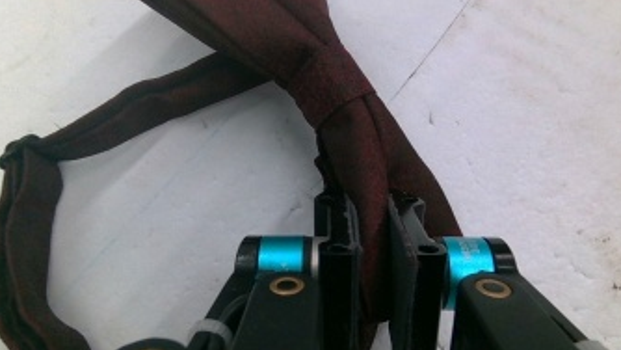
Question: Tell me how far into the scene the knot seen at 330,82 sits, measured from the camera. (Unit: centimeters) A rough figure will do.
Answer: Roughly 9 cm.

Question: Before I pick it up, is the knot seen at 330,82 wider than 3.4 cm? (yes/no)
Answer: No.

